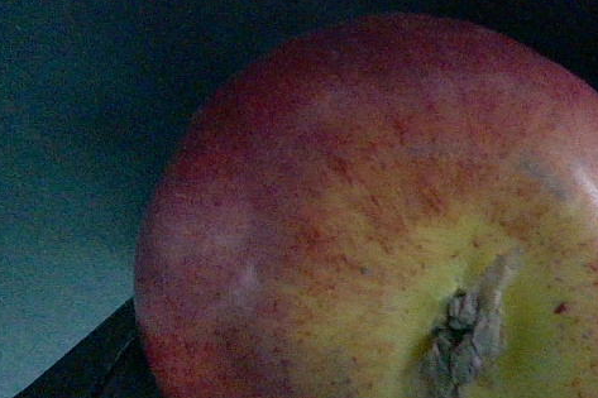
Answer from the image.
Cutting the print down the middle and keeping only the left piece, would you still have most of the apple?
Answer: no
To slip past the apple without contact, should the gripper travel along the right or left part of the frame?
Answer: left
